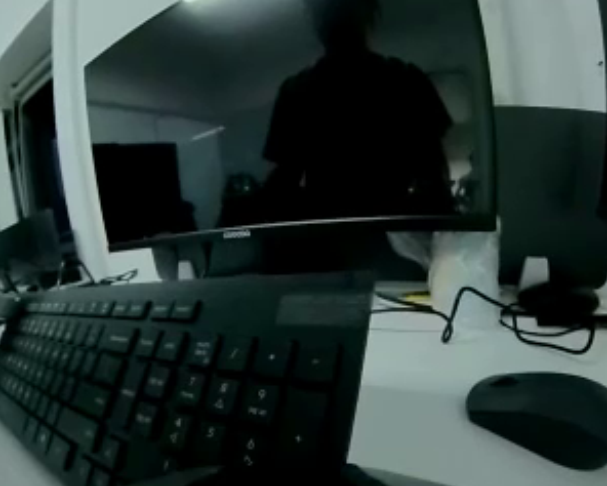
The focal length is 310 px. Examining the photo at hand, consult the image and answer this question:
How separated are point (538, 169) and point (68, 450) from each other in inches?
20.62

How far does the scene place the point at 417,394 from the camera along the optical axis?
0.665 ft

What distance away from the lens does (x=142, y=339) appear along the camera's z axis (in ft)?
0.387

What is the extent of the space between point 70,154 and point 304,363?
1059 millimetres

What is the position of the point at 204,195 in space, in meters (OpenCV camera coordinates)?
(-0.138, -0.069, 0.429)

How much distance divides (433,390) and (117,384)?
0.687ft

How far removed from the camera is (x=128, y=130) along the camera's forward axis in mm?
470

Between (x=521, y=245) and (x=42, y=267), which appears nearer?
(x=521, y=245)

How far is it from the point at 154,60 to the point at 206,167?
0.648ft

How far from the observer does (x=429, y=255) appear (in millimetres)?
386

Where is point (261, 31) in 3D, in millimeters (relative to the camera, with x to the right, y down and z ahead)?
(-48, -262, 360)

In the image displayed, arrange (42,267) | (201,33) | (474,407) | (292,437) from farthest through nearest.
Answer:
(42,267)
(201,33)
(474,407)
(292,437)

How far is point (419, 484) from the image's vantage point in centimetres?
6.5

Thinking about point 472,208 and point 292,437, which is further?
point 472,208

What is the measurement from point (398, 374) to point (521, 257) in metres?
0.281

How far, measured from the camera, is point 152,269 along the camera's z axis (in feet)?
2.414

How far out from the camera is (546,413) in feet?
0.427

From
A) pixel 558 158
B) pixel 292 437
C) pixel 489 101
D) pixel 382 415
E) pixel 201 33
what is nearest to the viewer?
pixel 292 437

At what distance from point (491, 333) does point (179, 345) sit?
0.993 ft

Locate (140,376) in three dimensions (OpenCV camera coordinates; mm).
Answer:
(-68, 53, 110)

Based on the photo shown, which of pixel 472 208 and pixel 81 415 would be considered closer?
pixel 81 415

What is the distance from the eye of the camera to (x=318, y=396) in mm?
92

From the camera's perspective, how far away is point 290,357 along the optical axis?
100 millimetres
